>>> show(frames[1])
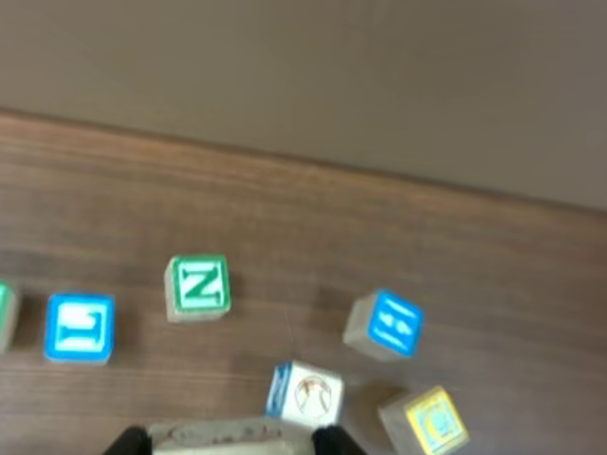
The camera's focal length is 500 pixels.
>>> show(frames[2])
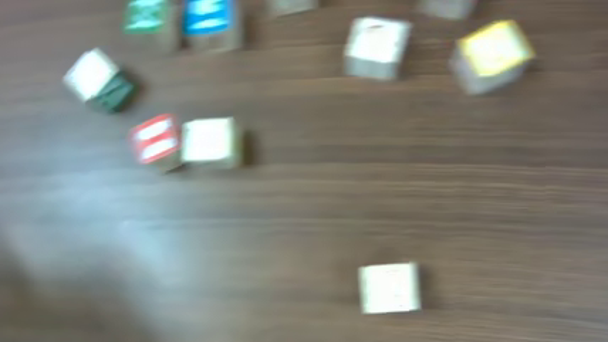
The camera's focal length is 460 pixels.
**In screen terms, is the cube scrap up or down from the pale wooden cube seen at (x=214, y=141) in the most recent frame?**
up

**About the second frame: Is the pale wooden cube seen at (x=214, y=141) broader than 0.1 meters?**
no

